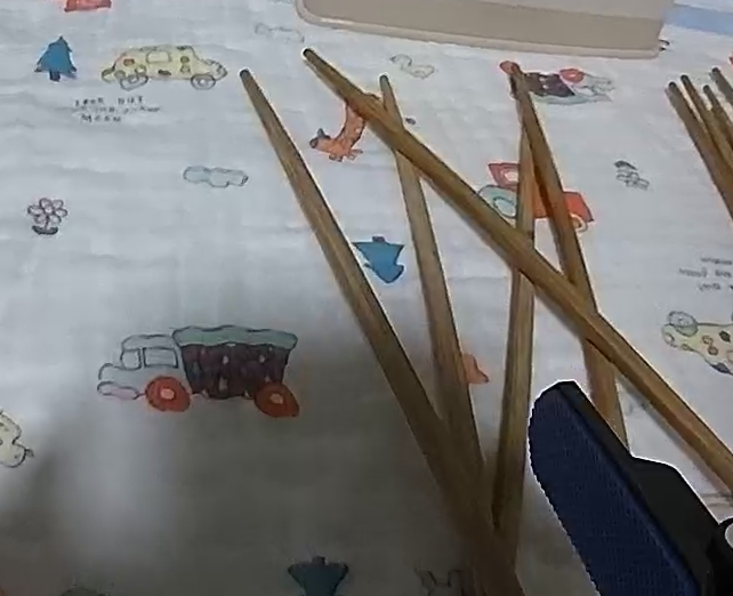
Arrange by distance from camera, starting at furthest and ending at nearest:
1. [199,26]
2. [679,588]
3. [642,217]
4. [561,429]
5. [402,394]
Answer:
[199,26] > [642,217] > [402,394] > [561,429] > [679,588]

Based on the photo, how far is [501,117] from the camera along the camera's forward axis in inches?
11.04

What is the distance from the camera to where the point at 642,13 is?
313 millimetres

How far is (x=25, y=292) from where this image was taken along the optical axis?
19.2cm

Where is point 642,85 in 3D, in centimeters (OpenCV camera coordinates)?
(13.7, -9.7, 31.3)

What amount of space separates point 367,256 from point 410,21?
0.138 metres

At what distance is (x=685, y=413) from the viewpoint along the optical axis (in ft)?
0.658

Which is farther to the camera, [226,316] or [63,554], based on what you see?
[226,316]

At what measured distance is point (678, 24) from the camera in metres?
0.368

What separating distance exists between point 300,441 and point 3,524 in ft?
0.261

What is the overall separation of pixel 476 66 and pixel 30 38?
0.200m

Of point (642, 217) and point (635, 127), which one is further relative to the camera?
point (635, 127)

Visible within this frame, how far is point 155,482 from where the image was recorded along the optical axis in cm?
16.8

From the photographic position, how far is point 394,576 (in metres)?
0.165

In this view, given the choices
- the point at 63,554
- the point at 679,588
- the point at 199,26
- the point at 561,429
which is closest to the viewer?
the point at 679,588

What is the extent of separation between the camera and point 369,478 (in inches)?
7.08

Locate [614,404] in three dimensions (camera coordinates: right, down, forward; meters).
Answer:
(0.075, 0.033, 0.201)

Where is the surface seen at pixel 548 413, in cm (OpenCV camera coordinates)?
(3.2, 2.0, 11.8)

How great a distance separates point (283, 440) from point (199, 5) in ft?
0.705

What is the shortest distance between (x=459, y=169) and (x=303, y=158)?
58mm

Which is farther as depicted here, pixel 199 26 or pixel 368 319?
pixel 199 26

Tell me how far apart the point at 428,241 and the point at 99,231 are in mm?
106

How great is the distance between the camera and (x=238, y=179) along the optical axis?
235 millimetres
